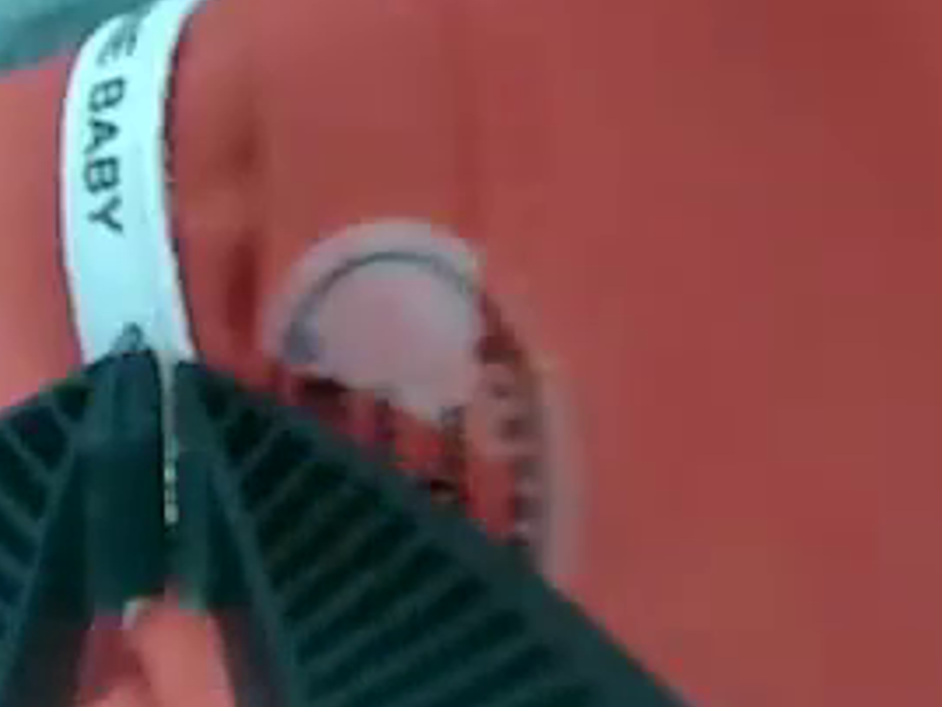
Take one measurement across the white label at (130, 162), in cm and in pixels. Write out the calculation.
Real span ≈ 2.7 cm
Endpoints: (119, 343), (141, 8)
Apparent span = √((141 − 119)² + (343 − 8)²) = 336 px
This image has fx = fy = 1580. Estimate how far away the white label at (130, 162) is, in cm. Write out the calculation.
Distance from the camera = focal length × real span / apparent span = 1580 × 2.7 / 336 = 12.7 cm
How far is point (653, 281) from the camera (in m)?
0.12
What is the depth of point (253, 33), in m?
0.12
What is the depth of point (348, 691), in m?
0.09
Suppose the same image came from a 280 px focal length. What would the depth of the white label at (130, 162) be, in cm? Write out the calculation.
Distance from the camera = focal length × real span / apparent span = 280 × 2.7 / 336 = 2.2 cm
